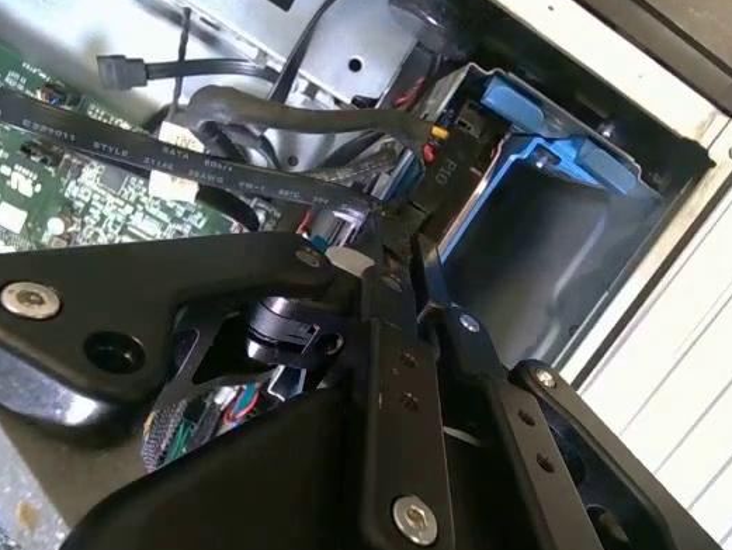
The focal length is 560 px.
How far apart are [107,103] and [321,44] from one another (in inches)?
5.58

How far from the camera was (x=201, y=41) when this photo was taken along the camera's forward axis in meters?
0.271

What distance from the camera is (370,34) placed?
194mm

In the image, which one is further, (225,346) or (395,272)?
(395,272)

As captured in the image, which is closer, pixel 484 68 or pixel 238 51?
pixel 484 68

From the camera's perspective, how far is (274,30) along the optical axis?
0.636 ft

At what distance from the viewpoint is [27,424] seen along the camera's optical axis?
65 millimetres

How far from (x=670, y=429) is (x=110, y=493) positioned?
37.6cm

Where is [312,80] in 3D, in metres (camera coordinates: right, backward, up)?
(-0.019, -0.200, 0.069)

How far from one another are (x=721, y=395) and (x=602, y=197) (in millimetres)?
233

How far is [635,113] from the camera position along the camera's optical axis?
0.477ft

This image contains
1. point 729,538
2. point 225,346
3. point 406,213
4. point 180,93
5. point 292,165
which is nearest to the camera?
point 225,346

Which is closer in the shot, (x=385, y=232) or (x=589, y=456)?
(x=589, y=456)

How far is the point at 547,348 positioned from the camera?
17.6cm

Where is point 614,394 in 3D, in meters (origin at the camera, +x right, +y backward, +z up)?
(0.157, -0.345, -0.075)

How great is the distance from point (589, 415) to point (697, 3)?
101 millimetres

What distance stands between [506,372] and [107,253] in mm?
79

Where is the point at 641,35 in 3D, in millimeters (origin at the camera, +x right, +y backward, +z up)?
(66, -132, 58)

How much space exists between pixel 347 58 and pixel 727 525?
40.0 centimetres

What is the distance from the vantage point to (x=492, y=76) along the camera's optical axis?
0.148 m

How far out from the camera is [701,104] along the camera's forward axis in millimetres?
137

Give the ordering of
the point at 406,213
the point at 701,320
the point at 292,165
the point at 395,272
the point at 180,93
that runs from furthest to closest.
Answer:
1. the point at 701,320
2. the point at 292,165
3. the point at 180,93
4. the point at 406,213
5. the point at 395,272

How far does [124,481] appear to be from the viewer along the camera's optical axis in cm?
6.5
